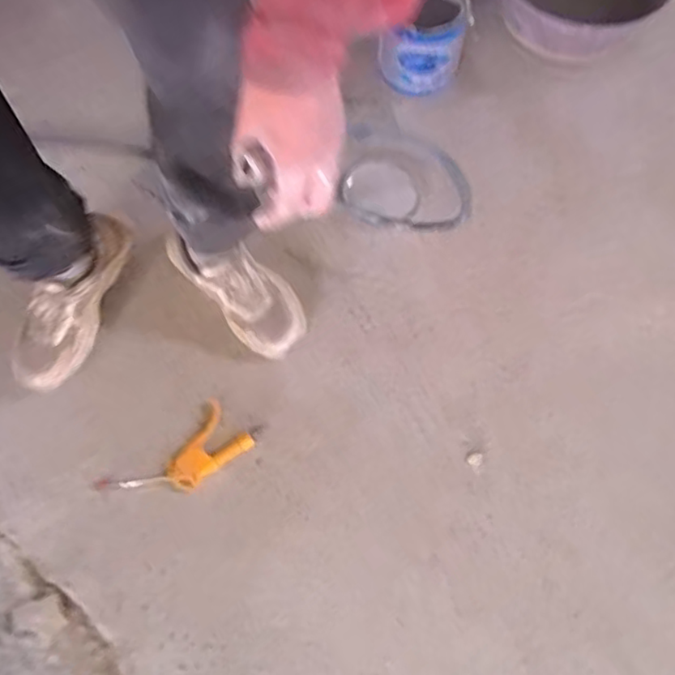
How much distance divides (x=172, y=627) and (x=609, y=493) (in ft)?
2.119

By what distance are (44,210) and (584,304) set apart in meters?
0.831

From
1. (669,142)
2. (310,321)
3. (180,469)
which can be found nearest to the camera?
(180,469)

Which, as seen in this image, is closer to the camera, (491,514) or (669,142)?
(491,514)

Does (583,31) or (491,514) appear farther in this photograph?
(583,31)

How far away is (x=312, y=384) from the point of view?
1.022 metres

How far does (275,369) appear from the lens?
40.21 inches

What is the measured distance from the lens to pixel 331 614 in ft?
3.018

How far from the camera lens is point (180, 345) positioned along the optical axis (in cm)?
102.6

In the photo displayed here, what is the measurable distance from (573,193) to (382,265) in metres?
0.371

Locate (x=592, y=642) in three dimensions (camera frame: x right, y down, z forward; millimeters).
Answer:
(341, 400, 894)

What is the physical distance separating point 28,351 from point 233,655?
0.505m

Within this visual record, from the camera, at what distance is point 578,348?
1.047 meters

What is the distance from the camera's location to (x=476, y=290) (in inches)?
41.86

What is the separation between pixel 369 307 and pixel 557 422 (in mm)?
346

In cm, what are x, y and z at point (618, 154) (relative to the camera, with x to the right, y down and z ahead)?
(51.6, -33.7, 111.2)

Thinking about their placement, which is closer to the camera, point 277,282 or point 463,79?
point 277,282

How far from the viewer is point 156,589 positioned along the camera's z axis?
3.040 ft

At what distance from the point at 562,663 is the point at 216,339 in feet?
2.171

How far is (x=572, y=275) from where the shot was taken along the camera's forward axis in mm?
1073

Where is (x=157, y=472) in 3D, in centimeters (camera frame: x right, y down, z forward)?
(-26.0, 18.9, 96.6)

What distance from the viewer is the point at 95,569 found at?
0.938 m

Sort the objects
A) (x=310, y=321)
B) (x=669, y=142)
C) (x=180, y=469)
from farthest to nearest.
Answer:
(x=669, y=142)
(x=310, y=321)
(x=180, y=469)
